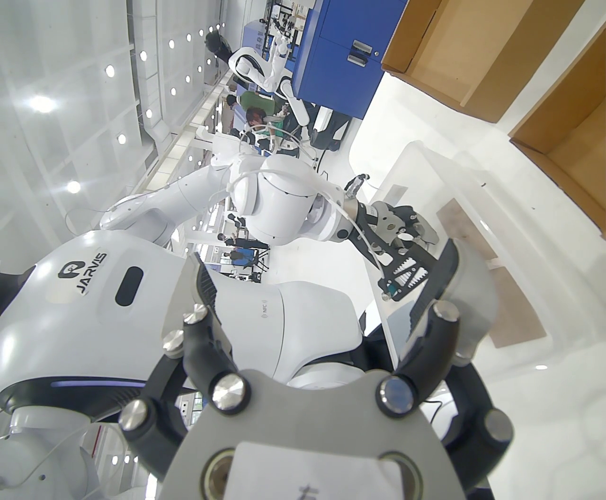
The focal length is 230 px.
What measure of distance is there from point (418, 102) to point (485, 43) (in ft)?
0.47

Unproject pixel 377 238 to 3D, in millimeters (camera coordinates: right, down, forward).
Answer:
(82, -3, 276)

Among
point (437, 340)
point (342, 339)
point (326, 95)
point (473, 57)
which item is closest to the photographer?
point (437, 340)

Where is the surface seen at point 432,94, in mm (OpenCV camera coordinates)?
(200, -238, 362)

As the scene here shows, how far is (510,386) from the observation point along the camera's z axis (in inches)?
9.81

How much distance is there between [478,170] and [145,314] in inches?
21.25

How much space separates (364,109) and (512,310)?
1.32 meters

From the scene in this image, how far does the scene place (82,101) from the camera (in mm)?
3151

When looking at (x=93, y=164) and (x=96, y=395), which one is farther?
(x=93, y=164)

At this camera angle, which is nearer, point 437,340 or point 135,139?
point 437,340

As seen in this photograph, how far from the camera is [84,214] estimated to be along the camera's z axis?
3747mm

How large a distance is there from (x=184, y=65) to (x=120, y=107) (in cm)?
200.3

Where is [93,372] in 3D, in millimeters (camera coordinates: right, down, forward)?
(-283, 171, 265)

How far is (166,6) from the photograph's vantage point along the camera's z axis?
12.650 feet

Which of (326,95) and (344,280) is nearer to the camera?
(326,95)

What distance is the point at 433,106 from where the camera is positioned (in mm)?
422

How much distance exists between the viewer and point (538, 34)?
227mm

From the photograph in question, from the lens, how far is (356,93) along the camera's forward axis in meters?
1.22

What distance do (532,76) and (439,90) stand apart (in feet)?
0.55

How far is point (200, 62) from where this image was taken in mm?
5359

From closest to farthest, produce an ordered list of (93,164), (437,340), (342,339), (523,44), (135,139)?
(437,340) < (523,44) < (342,339) < (93,164) < (135,139)

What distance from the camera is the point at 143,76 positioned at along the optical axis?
4.03m

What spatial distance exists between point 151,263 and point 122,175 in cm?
558.6
